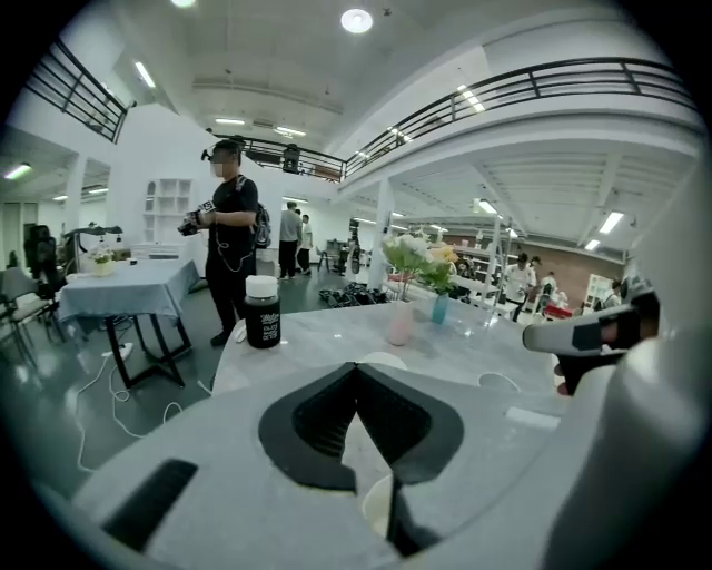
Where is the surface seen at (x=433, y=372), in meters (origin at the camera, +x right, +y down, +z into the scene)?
(0.176, 0.212, 0.335)

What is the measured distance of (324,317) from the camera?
548 millimetres

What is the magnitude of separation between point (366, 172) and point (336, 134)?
2346 mm

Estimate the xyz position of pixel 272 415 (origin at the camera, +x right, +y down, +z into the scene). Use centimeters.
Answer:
(-3.1, 5.1, 4.9)

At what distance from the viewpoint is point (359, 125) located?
3.750 meters

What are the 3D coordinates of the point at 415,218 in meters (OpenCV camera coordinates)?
(1.023, -1.054, 2.721)

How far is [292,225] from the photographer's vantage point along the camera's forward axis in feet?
11.018

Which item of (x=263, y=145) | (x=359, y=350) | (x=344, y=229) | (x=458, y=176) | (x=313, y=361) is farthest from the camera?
(x=344, y=229)

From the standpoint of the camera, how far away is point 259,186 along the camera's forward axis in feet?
8.745

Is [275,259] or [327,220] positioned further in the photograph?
[327,220]

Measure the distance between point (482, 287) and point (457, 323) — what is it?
4.772 feet

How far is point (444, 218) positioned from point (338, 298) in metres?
2.024

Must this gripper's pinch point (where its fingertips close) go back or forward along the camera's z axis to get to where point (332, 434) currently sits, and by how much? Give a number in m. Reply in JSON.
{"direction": "back", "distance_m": 0.036}

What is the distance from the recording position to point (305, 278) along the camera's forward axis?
12.851 ft

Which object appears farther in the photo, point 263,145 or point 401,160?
point 263,145

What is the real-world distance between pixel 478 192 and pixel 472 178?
1.866 feet

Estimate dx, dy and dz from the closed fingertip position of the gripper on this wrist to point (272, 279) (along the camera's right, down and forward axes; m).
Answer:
(-0.196, -0.053, 0.243)

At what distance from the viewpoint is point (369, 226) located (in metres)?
5.325

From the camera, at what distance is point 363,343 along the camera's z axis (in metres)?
0.432

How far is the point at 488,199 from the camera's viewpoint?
2.962m

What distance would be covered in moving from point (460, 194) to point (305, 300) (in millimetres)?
3988

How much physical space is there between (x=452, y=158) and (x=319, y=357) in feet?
8.954

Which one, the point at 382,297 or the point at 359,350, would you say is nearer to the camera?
the point at 359,350

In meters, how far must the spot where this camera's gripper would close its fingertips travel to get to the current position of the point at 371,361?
0.167

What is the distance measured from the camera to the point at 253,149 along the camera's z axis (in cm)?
331.7

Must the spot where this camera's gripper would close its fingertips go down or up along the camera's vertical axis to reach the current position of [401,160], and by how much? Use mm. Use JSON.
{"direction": "up", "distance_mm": 2176}

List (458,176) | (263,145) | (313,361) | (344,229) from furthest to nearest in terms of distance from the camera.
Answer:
(344,229)
(263,145)
(458,176)
(313,361)
